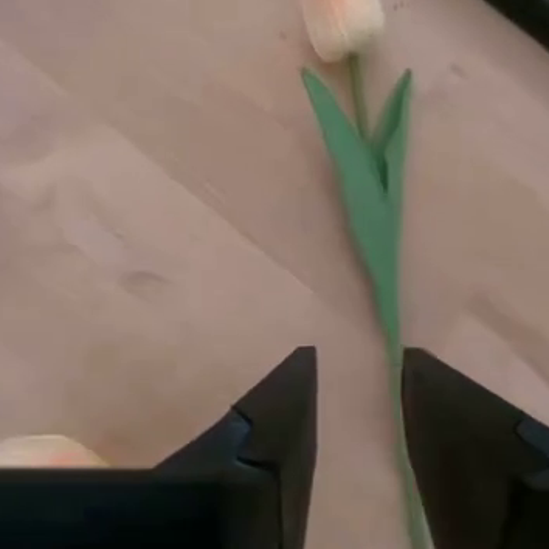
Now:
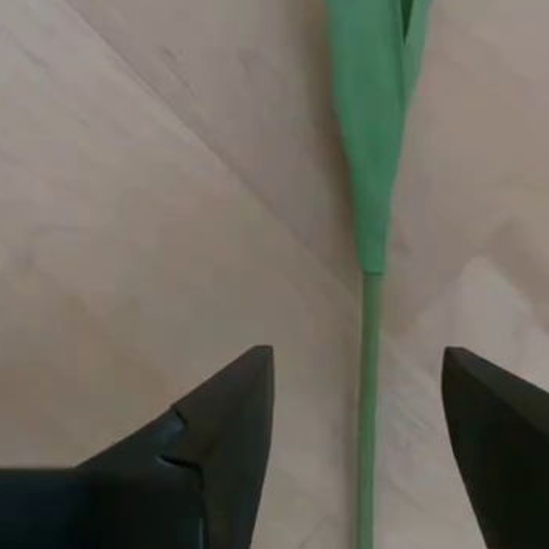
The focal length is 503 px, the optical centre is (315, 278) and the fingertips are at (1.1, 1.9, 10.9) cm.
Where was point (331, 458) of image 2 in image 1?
[386, 466]
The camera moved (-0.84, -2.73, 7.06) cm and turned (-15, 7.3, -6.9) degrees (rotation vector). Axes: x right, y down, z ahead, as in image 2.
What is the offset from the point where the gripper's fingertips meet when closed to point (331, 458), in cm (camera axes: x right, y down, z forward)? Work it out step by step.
Same point in image 1: (386, 466)
Lens distortion: small
Without the rotation = (386, 466) rotated by (15, -7.3, 6.9) degrees = (305, 329)
Parallax in y = 329 - 458 = -129 px
Pixels from centre = 329 - 278 = 51 px
Depth = (focal length * move down - pixels from centre * move ahead) / parallax = (503 * (-2.73) - 51 * 7.06) / (-129) = (-1373.19 - 360.06) / (-129) = -1733.25 / (-129) = 13.4 cm
Right of the camera = (x - centre x) * depth / focal length = (331 - 315) * 13.4 / 503 = 0.4 cm
Down from the camera = (y - centre y) * depth / focal length = (458 - 278) * 13.4 / 503 = 4.8 cm
Offset = (right, down, depth) - fingertips = (0.4, 4.8, 13.4) - (1.1, 1.9, 10.9) = (-0.7, 2.9, 2.5) cm
Would the fingertips close on that exact spot? no
